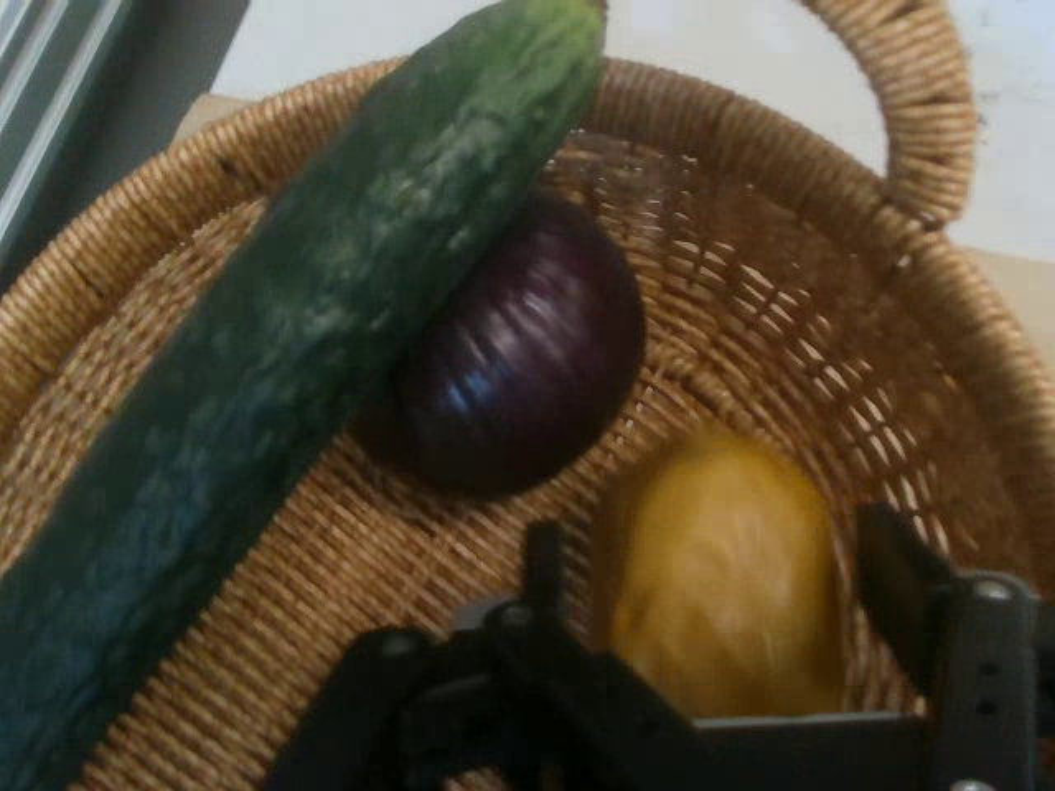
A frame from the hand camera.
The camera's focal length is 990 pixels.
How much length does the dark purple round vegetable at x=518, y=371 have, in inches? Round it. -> 3 inches.
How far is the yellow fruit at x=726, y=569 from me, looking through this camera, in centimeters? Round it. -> 20 centimeters.
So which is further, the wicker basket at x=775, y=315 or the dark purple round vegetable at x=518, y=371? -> The wicker basket.
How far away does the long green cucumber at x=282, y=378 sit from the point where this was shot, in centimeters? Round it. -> 20 centimeters.
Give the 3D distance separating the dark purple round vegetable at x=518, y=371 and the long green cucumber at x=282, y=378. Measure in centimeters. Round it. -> 5 centimeters.
